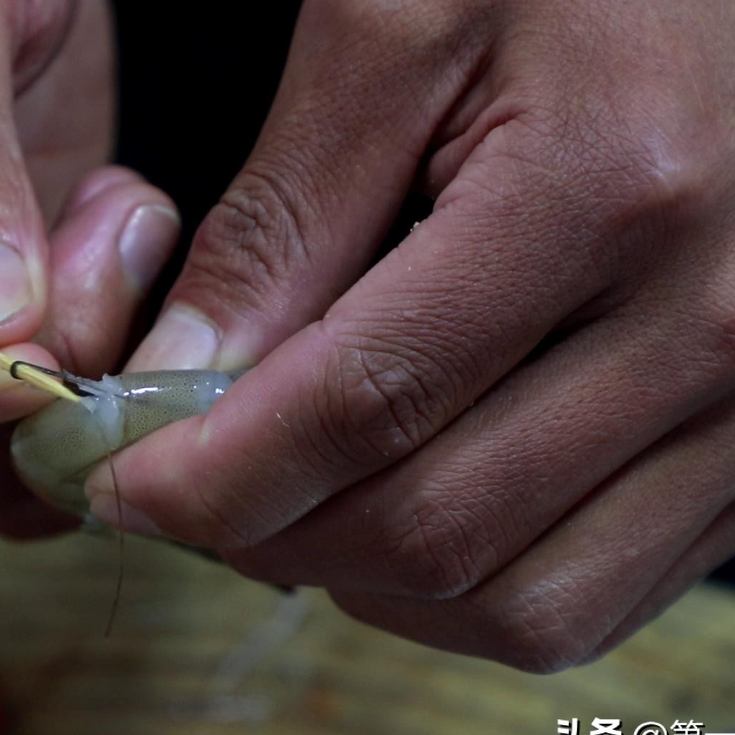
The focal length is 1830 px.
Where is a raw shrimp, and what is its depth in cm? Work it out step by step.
Location: (106, 425)
Opposite edges: (17, 473), (239, 373)
Apparent size = √((239 - 17)² + (473 - 373)²) = 243 px
Actual size ≈ 3.3 cm
Distance = focal length × actual size / apparent size = 1830 × 3.3 / 243 = 24.9 cm
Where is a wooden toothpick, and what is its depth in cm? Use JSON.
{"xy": [28, 373], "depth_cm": 24.1}
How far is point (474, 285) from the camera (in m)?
0.223
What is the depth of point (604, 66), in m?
0.221
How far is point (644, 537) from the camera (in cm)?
24.7
